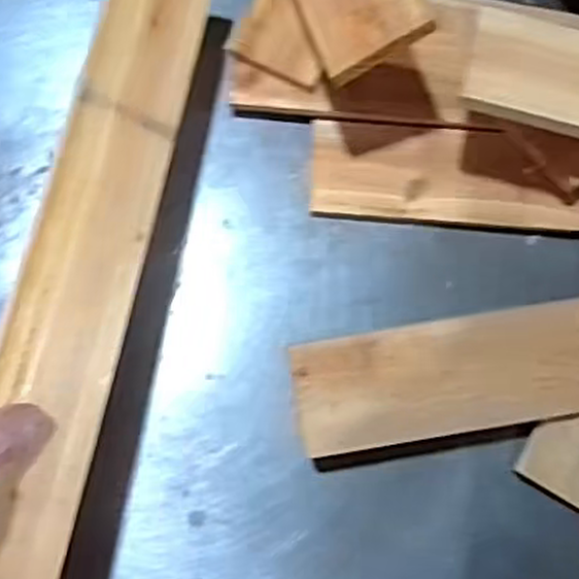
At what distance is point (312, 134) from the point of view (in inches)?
25.94

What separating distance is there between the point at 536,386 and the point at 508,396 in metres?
0.023

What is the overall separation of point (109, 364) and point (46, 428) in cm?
5.8

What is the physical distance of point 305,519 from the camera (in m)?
0.629

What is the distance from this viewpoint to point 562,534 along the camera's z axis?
2.051ft

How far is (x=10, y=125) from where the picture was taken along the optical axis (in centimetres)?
64.3

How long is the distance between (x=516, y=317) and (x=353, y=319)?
0.407ft

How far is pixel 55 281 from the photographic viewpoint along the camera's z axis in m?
0.504

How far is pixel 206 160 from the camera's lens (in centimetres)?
64.9

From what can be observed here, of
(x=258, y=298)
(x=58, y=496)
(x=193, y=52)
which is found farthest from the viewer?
(x=258, y=298)

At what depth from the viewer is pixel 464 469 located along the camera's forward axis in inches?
24.47

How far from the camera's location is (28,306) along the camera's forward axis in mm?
493

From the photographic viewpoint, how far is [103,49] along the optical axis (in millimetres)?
529

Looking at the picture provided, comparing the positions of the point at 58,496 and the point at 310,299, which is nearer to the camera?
the point at 58,496

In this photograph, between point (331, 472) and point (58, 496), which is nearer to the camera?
point (58, 496)

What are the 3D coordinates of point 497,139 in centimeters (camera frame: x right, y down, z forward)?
(16.7, -12.3, 63.5)

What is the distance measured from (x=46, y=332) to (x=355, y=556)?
295mm

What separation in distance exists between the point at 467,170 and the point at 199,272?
9.29 inches

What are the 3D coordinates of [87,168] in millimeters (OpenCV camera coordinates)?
(-138, -82, 518)

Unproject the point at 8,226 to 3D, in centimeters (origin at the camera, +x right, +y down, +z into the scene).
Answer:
(-23.3, -5.3, 63.2)

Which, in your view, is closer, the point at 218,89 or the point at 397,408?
the point at 397,408

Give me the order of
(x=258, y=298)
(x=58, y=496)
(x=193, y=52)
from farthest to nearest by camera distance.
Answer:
1. (x=258, y=298)
2. (x=193, y=52)
3. (x=58, y=496)

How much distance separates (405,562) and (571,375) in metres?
0.185
